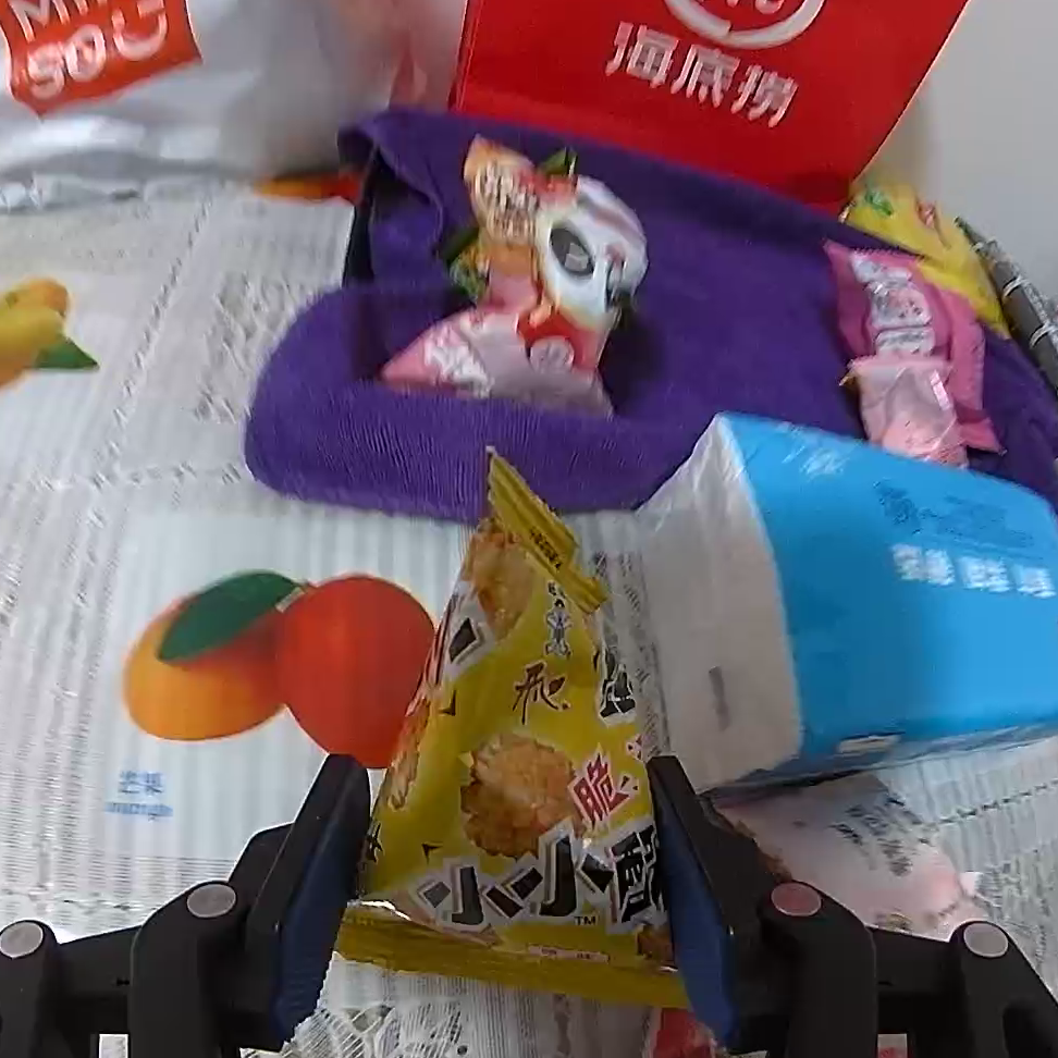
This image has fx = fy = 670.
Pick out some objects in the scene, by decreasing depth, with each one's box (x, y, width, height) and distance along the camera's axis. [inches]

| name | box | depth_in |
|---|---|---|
| pink snack bag | [823, 241, 178, 211] | 9.2 |
| pink snack bag | [850, 356, 117, 112] | 9.0 |
| pink snack bag | [381, 303, 230, 112] | 6.9 |

